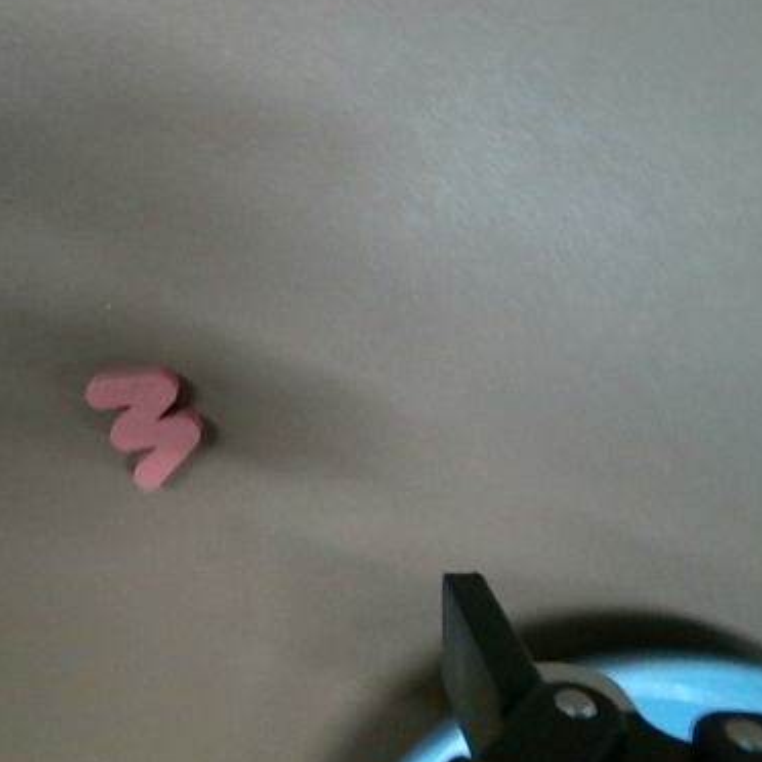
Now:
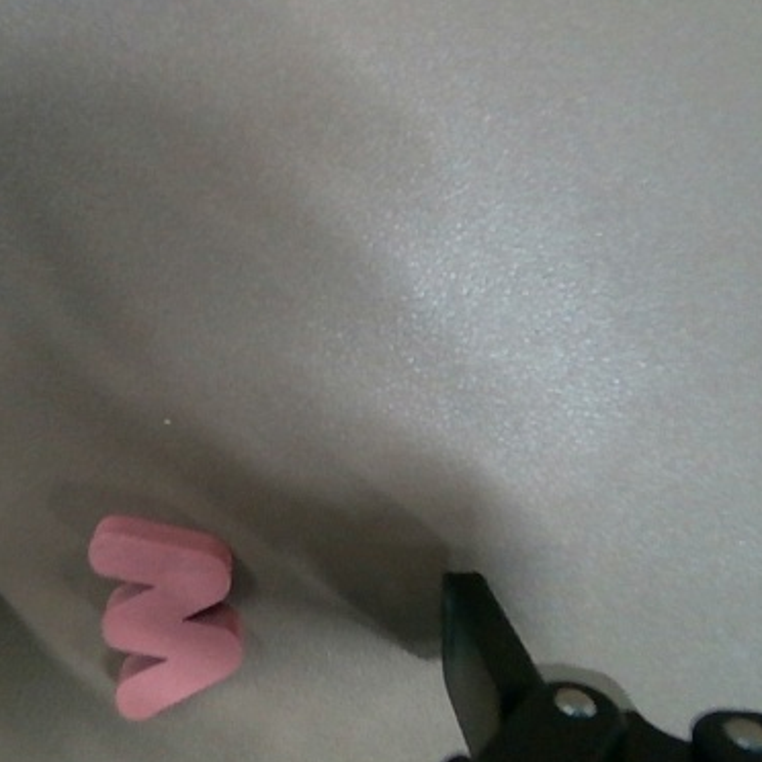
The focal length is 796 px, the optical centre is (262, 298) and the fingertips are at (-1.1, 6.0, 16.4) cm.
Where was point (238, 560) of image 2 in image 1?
[183, 377]
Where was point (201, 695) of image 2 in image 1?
[183, 465]
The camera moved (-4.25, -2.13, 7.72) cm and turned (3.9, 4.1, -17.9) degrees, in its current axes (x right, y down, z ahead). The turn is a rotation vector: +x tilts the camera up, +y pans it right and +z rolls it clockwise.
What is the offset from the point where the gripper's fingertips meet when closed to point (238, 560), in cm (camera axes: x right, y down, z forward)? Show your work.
Same point in image 1: (183, 377)
Lens distortion: small
With the camera's turn undone = (183, 377) rotated by (-3.9, -4.1, 17.9) degrees = (96, 395)
Shift in y = 395 - 560 = -165 px
Pixels from centre = 395 - 298 = 97 px
Depth = (focal length * move down - pixels from centre * move ahead) / shift = (796 * (-2.13) - 97 * 7.72) / (-165) = (-1695.48 - 748.84) / (-165) = -2444.32 / (-165) = 14.8 cm
Right of the camera = (x - centre x) * depth / focal length = (238 - 262) * 14.8 / 796 = -0.4 cm
Down from the camera = (y - centre y) * depth / focal length = (560 - 298) * 14.8 / 796 = 4.9 cm
Offset = (right, down, depth) - fingertips = (-0.4, 4.9, 14.8) - (-1.1, 6.0, 16.4) = (0.7, -1.1, -1.6) cm
Between the fingers? maybe
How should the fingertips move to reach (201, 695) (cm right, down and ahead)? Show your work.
Same point in image 1: (183, 465)
Lens distortion: small
With the camera's turn undone = (183, 465) rotated by (-3.9, -4.1, 17.9) degrees = (67, 481)
Shift in y = 481 - 695 = -214 px
Pixels from centre = 481 - 298 = 183 px
Depth = (focal length * move down - pixels from centre * move ahead) / shift = (796 * (-2.13) - 183 * 7.72) / (-214) = (-1695.48 - 1412.76) / (-214) = -3108.24 / (-214) = 14.5 cm
Right of the camera = (x - centre x) * depth / focal length = (201 - 262) * 14.5 / 796 = -1.1 cm
Down from the camera = (y - centre y) * depth / focal length = (695 - 298) * 14.5 / 796 = 7.2 cm
Offset = (right, down, depth) - fingertips = (-1.1, 7.2, 14.5) - (-1.1, 6.0, 16.4) = (0.0, 1.2, -1.9) cm
Between the fingers? maybe
